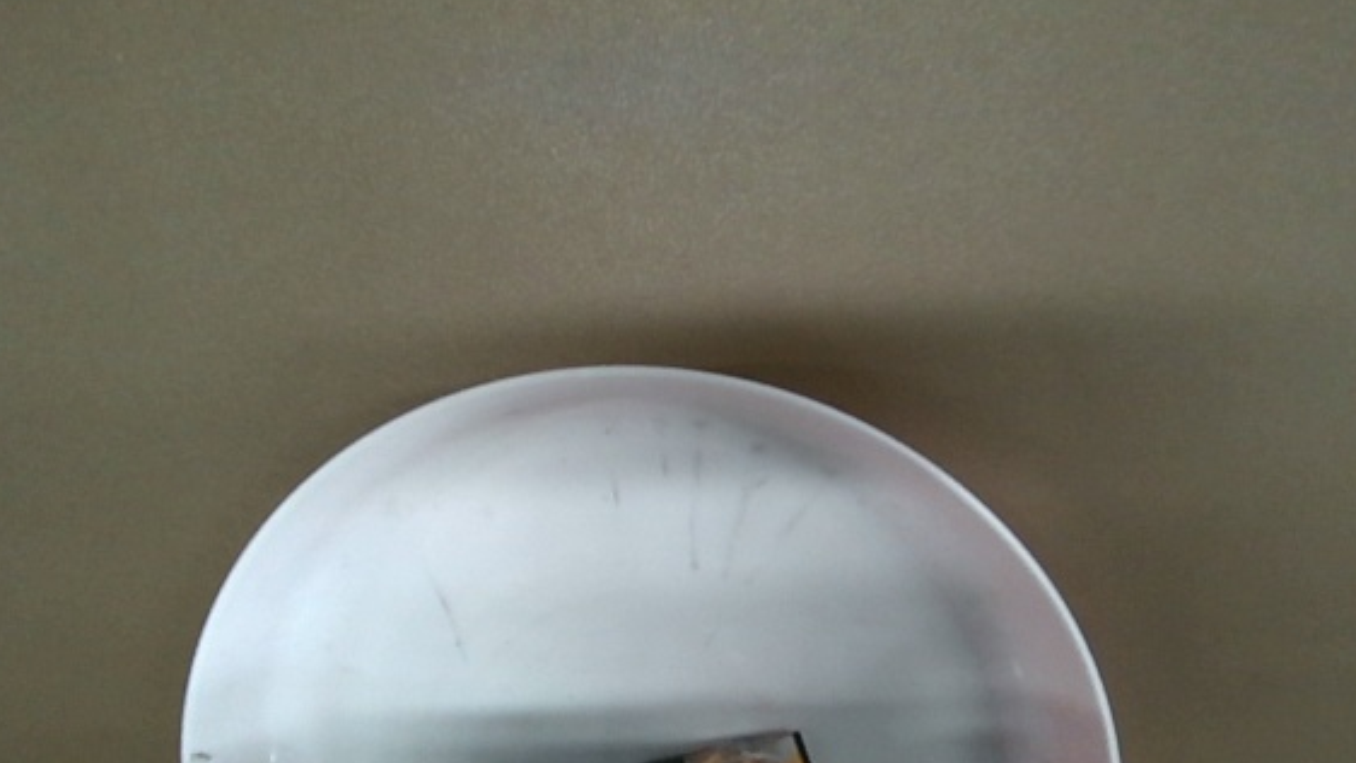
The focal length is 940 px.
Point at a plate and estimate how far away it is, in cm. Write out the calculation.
Pixel: (563, 578)
Edges: (184, 729), (1111, 729)
Span in the image = 1111 - 184 = 927 px
Physical span: about 18.0 cm
Depth = focal length * physical span / span in the image = 940 * 18.0 / 927 = 18.3 cm
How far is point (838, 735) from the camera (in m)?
0.195
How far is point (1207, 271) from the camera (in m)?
0.169
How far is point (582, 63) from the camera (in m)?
0.165
